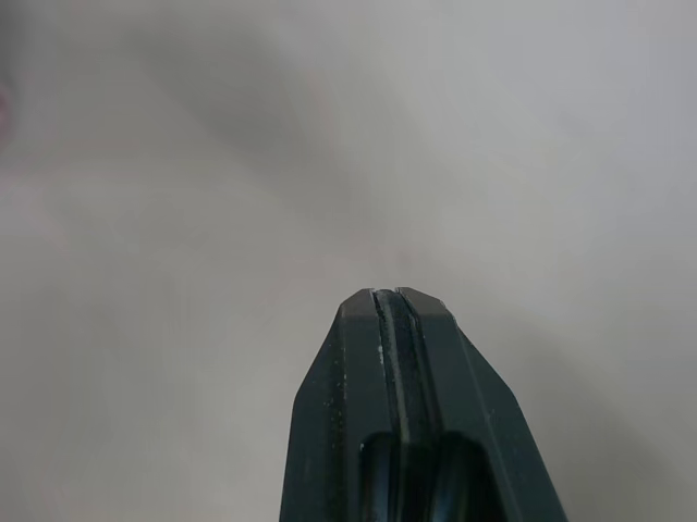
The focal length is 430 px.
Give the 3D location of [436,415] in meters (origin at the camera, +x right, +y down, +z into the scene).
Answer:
(0.012, 0.021, 0.059)

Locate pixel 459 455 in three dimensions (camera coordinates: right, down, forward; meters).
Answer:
(0.015, 0.026, 0.058)

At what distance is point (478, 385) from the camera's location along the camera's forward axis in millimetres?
65

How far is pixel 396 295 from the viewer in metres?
0.084

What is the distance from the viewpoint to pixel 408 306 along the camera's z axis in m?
0.078

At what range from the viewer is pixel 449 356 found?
67mm

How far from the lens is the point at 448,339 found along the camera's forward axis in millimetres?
70

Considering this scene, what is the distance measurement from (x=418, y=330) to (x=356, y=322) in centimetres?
1.0

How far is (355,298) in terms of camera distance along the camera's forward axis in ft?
0.272

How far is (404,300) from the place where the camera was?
3.17 inches

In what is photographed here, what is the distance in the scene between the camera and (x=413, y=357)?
0.068 m

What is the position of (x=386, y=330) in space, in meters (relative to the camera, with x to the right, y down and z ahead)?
(0.006, 0.011, 0.072)

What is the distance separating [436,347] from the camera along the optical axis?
0.068m

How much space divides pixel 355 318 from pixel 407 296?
1.2 cm
